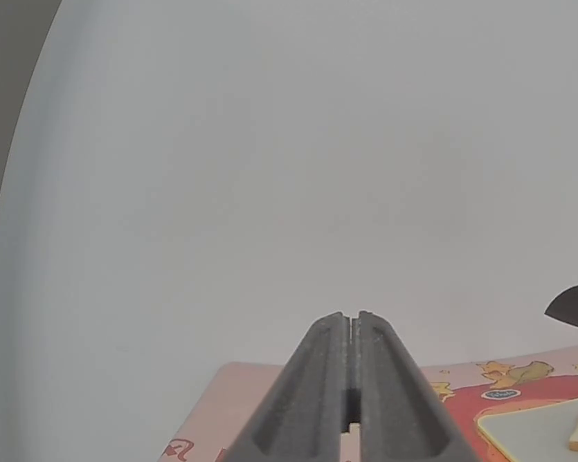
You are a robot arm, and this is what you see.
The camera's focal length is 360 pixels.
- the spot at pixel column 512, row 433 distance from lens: 0.370 m
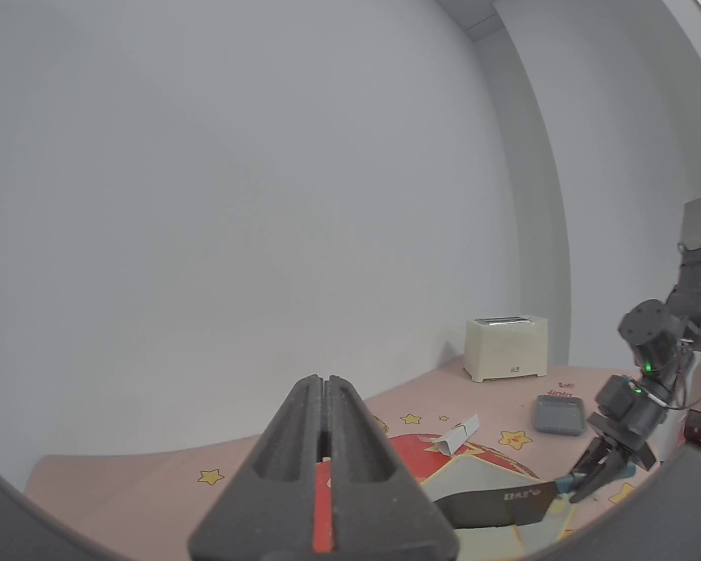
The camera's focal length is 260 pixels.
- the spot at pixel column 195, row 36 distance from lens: 0.323 m
